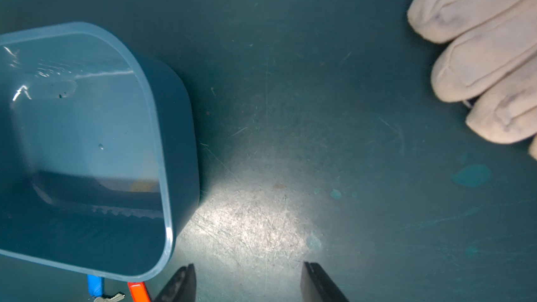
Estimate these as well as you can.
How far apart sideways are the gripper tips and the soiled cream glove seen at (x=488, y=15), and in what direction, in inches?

5.0 in right.

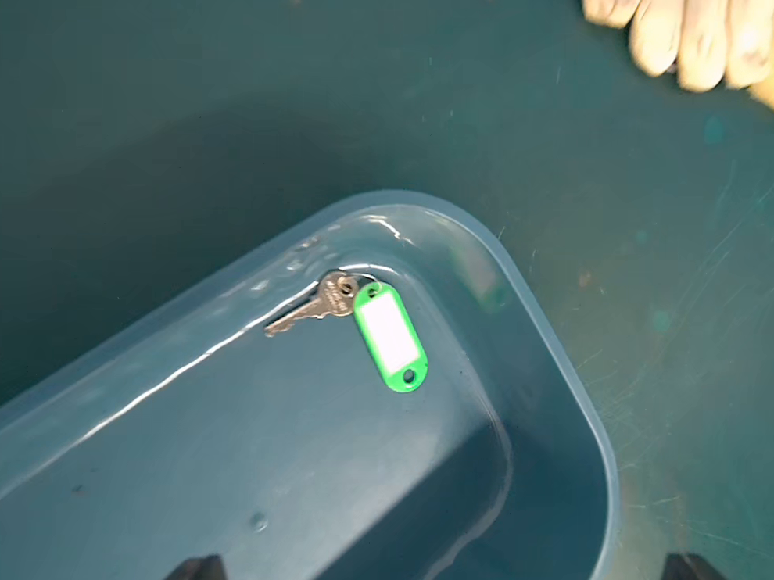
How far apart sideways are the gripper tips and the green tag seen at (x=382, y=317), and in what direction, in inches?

1.1 in left.

